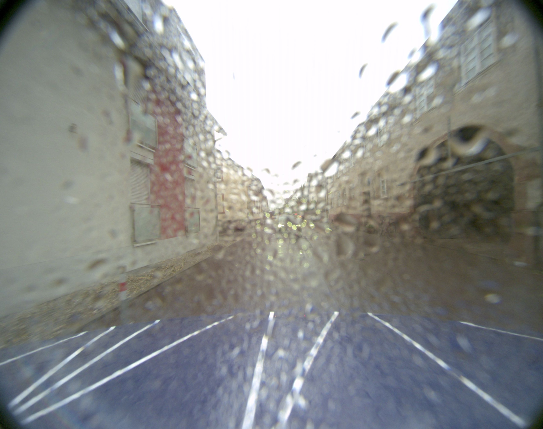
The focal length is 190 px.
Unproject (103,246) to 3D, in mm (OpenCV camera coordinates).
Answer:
(-3897, 697, 4405)

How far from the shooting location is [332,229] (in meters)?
16.7

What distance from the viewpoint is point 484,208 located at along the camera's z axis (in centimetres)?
822

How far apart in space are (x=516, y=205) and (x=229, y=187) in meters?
18.0

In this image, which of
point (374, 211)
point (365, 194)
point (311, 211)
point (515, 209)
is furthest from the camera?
point (311, 211)

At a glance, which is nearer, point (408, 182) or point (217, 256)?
point (217, 256)

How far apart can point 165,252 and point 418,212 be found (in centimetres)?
1012

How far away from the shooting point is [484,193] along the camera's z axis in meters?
8.19

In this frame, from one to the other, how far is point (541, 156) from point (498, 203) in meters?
5.81

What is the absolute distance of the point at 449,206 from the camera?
304 inches

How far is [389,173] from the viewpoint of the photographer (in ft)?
32.3

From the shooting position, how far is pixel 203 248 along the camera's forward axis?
358 inches

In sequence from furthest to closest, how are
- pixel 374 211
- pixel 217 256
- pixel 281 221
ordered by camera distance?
pixel 281 221
pixel 374 211
pixel 217 256

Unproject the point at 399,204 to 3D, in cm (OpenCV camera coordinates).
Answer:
(610, -57, 915)

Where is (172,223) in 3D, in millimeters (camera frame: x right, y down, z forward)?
(-3615, 245, 6923)

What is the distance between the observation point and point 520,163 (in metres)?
4.40

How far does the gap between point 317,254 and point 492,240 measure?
21.9ft

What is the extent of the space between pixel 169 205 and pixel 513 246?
31.9ft

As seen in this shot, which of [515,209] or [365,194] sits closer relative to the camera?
[515,209]

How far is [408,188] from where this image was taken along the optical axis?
27.6 feet

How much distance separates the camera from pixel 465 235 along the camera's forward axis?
752 centimetres

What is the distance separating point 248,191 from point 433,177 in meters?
14.3

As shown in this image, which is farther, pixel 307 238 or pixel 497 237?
pixel 307 238
